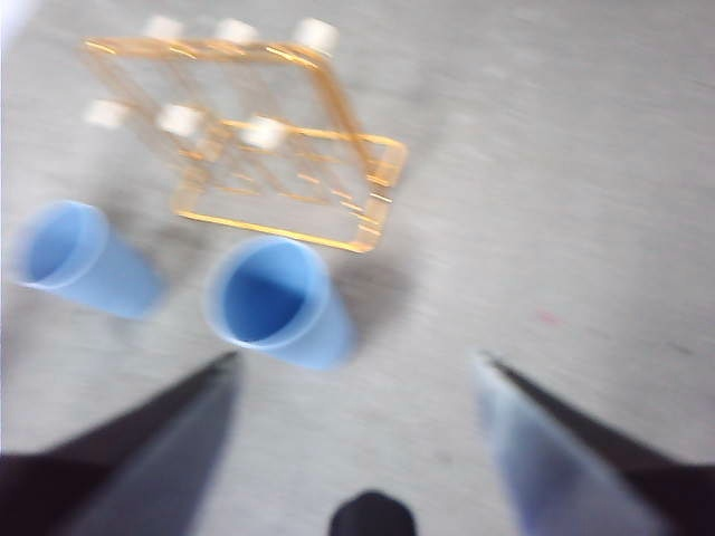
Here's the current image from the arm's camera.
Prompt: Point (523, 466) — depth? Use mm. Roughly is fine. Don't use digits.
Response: one hundred five millimetres

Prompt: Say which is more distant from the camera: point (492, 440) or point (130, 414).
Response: point (492, 440)

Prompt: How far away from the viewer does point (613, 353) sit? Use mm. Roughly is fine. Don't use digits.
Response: three hundred sixty-seven millimetres

